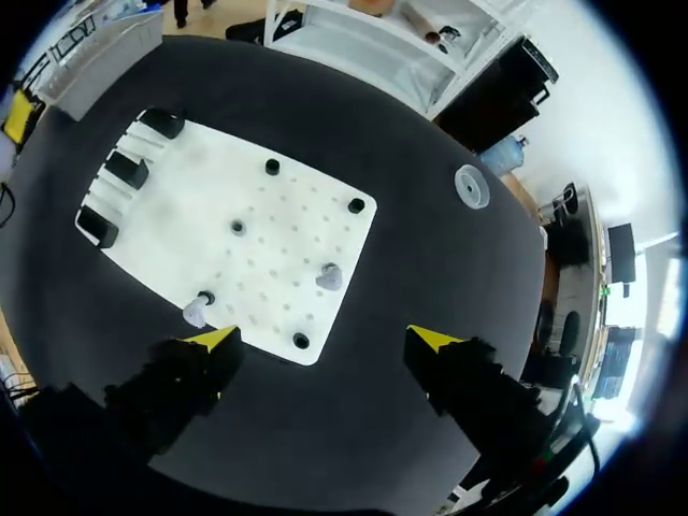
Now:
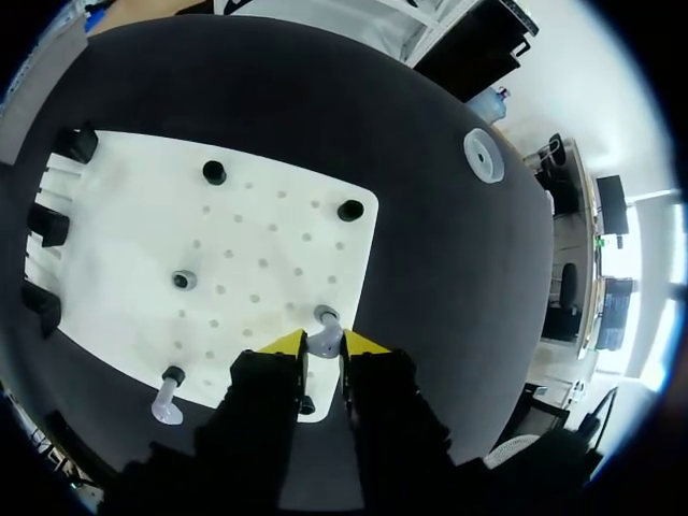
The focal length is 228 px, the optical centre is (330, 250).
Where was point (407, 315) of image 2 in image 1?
[392, 292]
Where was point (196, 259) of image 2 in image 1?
[248, 218]
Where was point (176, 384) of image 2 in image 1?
[207, 302]
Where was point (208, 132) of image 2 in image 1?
[269, 141]
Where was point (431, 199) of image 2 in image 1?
[420, 212]
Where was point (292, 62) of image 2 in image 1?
[331, 102]
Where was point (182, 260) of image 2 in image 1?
[238, 216]
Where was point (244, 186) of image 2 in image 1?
[290, 179]
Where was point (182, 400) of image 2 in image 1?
[201, 325]
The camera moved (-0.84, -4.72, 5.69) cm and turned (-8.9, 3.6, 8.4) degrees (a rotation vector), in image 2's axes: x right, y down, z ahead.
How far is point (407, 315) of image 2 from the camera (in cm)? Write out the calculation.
In image 1: (392, 292)
Lens distortion: small
With the camera's turn undone = (392, 292) rotated by (8.9, -3.6, -8.4) degrees = (379, 248)
Parallax in y = 248 - 315 = -67 px
Pixels from centre = 248 - 250 = -2 px
Depth = (focal length * move down - pixels from centre * move ahead) / parallax = (228 * (-4.72) - (-2) * 5.69) / (-67) = (-1076.16 - (-11.38)) / (-67) = -1064.78 / (-67) = 15.9 cm
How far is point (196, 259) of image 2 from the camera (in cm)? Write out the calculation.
In image 1: (248, 218)
Lens distortion: too large to triangulate
Depth by eye: about 10.9 cm
